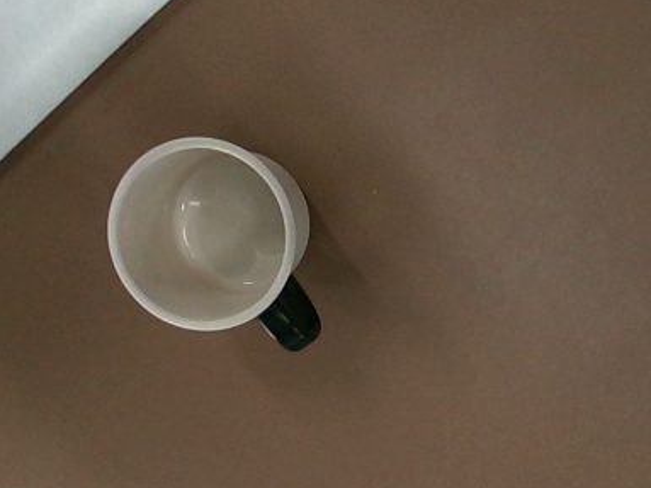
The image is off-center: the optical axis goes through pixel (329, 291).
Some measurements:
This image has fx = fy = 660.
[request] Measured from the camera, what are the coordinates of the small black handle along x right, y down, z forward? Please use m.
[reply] (-0.019, 0.016, 0.349)
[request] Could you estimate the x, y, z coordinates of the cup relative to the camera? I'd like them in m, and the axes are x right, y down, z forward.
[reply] (-0.074, -0.044, 0.409)
